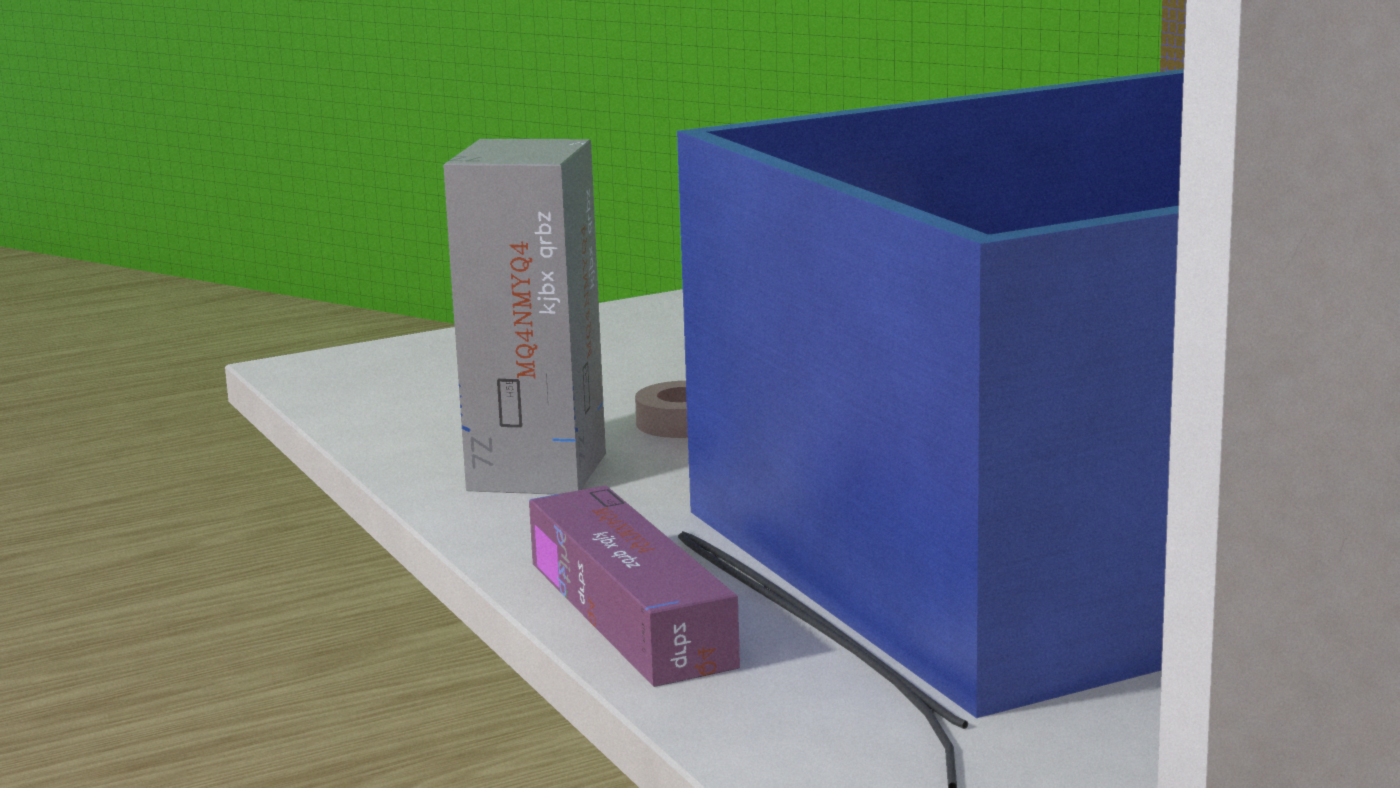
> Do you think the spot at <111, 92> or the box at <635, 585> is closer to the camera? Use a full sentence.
Of the spot at <111, 92> and the box at <635, 585>, nearest the camera position is the box at <635, 585>.
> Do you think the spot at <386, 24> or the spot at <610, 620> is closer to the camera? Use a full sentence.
Of the spot at <386, 24> and the spot at <610, 620>, nearest the camera position is the spot at <610, 620>.
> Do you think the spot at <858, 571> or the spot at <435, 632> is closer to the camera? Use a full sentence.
Of the spot at <858, 571> and the spot at <435, 632>, nearest the camera position is the spot at <858, 571>.
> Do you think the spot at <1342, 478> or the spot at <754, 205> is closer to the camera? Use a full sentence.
Of the spot at <1342, 478> and the spot at <754, 205>, nearest the camera position is the spot at <1342, 478>.
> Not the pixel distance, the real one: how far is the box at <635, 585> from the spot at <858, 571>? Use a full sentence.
Going straight from the box at <635, 585> to the spot at <858, 571> covers 111mm.
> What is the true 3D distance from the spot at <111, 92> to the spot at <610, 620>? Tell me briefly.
The spot at <111, 92> and the spot at <610, 620> are 4101mm apart.
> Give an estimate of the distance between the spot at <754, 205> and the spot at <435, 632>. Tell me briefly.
The spot at <754, 205> and the spot at <435, 632> are 1972mm apart.
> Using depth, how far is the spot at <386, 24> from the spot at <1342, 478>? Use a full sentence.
The actual distance between the spot at <386, 24> and the spot at <1342, 478> is close to 3926mm.
